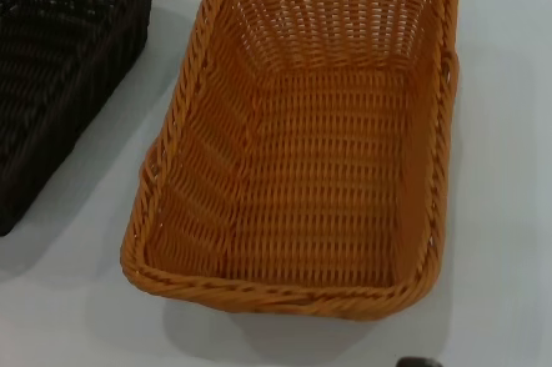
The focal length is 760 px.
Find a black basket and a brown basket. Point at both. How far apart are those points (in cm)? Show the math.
Black basket: at (23, 60), depth ≈ 65.1 cm
Brown basket: at (304, 147), depth ≈ 57.1 cm
Difference in the image plane ≈ 25.4 cm
Depth difference = 65.1 - 57.1 = 8.0 cm
Total distance = √(difference in the image plane² + depth difference²) = √(25.4² + 8.0²) = 26.6 cm
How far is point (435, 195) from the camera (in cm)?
44.1
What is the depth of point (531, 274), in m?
0.510
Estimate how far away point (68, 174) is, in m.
0.599
